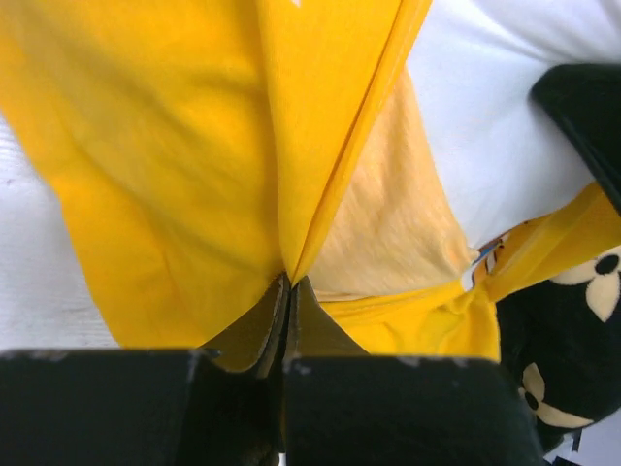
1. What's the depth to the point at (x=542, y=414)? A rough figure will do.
532 mm.
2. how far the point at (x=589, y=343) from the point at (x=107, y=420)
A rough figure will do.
590 mm.
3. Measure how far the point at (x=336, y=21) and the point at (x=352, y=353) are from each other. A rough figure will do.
101 mm.
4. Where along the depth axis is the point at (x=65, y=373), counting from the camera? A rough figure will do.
32 mm.
